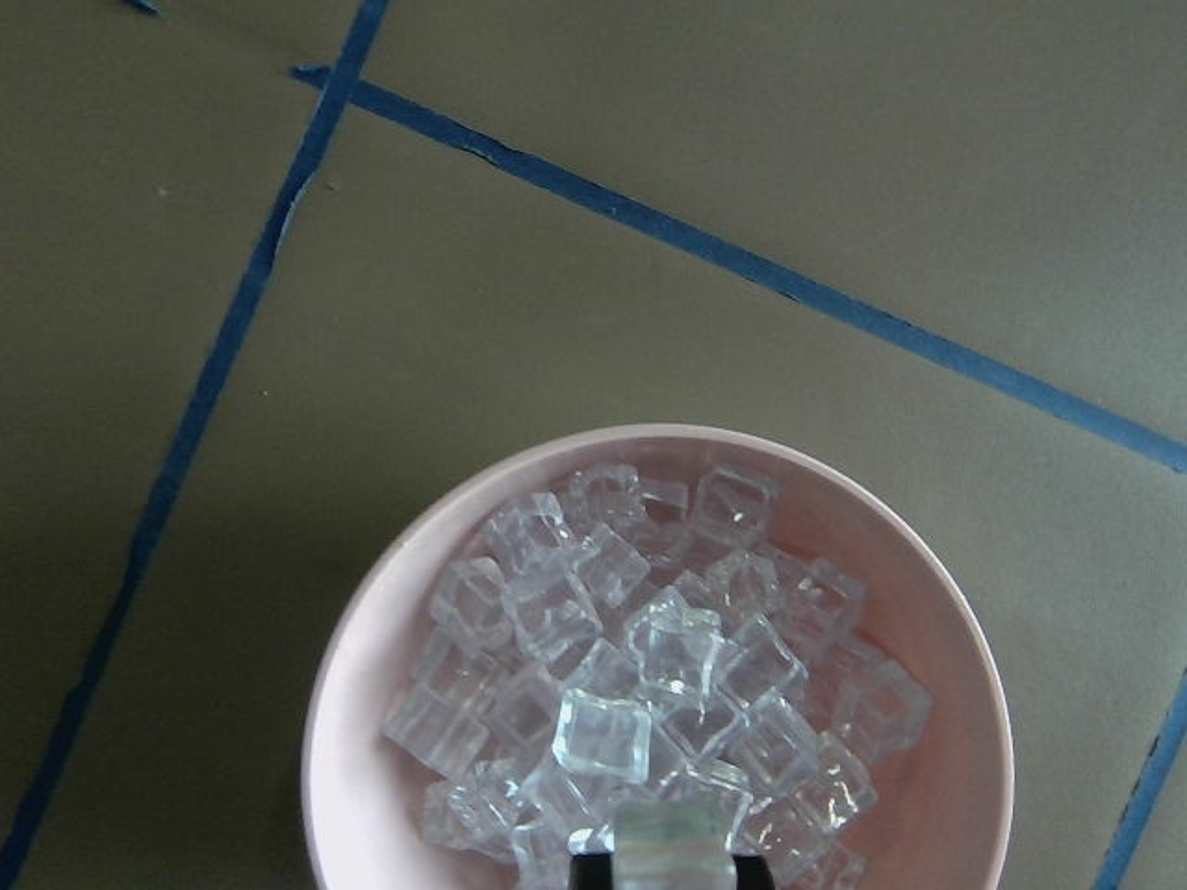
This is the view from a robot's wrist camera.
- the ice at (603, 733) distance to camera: 0.260 m
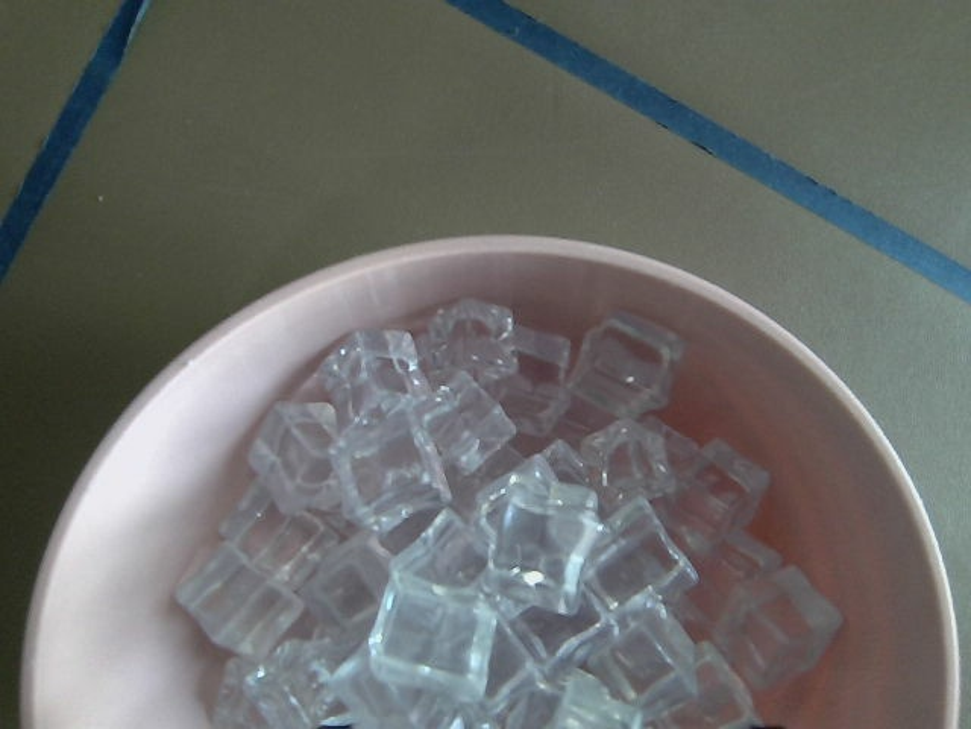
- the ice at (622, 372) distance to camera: 0.186 m
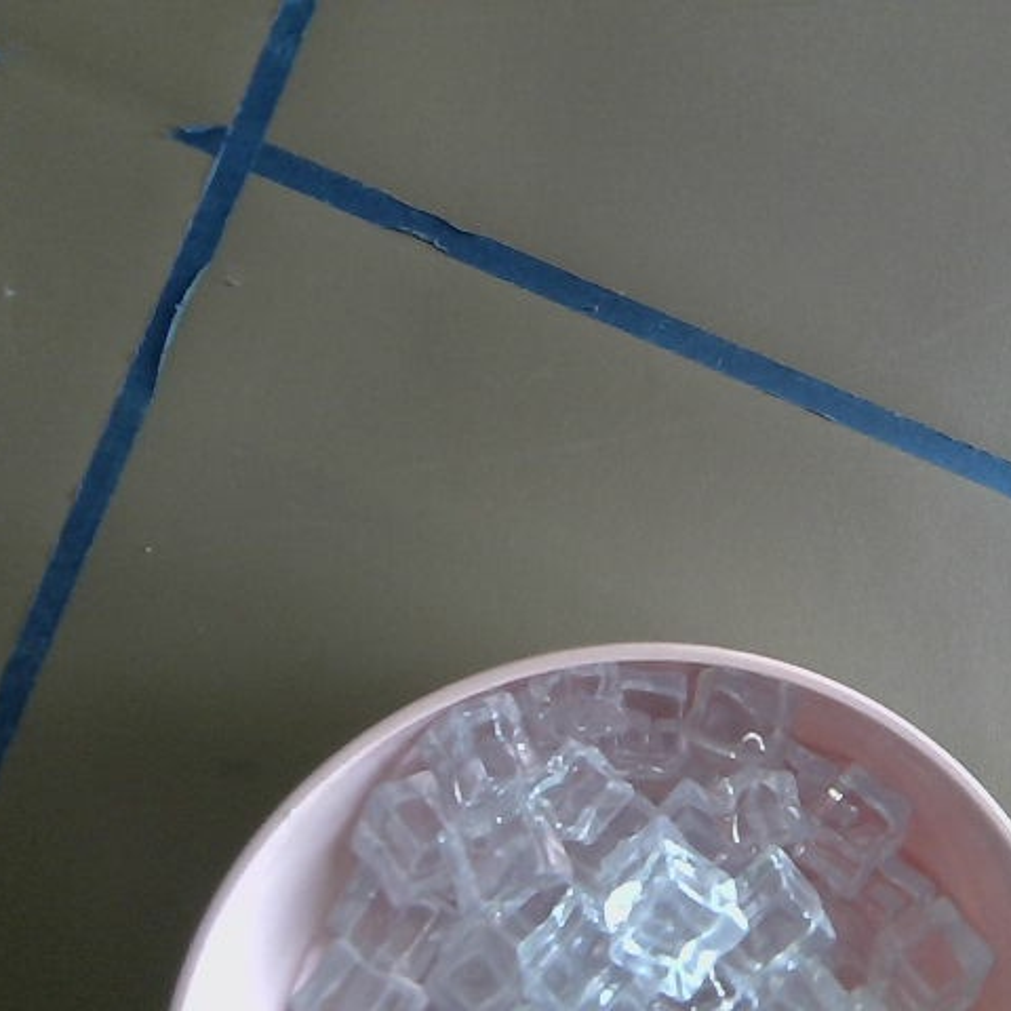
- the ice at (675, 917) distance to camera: 0.247 m
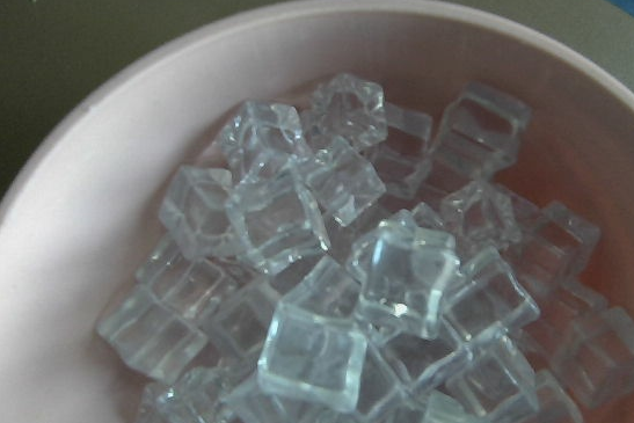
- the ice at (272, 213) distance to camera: 0.167 m
